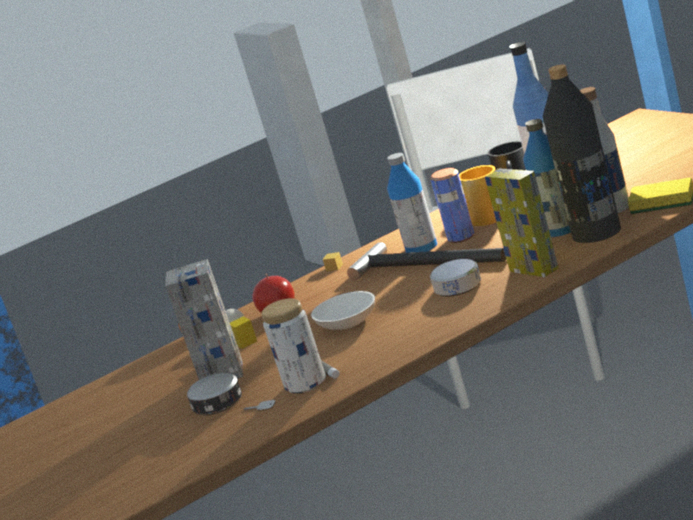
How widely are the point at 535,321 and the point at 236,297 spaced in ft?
4.468

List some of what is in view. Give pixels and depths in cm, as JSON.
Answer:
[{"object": "jar", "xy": [293, 346], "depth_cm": 225.4}, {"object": "can", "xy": [214, 393], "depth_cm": 229.7}]

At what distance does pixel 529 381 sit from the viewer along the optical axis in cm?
404.3

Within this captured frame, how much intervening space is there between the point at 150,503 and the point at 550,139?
36.89 inches

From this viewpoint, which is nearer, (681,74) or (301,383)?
(301,383)

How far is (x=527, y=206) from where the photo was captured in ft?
7.866

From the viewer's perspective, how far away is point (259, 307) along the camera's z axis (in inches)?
102.42

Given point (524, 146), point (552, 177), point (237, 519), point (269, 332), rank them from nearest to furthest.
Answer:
point (269, 332)
point (552, 177)
point (524, 146)
point (237, 519)

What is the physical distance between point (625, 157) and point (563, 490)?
0.959 meters

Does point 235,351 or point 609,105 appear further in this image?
point 609,105

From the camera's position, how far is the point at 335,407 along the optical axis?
2221 millimetres

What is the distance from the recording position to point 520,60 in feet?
8.932

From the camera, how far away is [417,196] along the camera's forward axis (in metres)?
2.681

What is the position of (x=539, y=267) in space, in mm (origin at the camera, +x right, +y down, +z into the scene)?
(327, 13, 2441)

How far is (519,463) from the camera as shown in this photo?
143.52 inches

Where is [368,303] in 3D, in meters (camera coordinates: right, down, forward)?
(0.039, 0.076, 2.514)

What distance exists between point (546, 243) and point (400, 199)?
0.350 metres

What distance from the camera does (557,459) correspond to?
3.608 meters
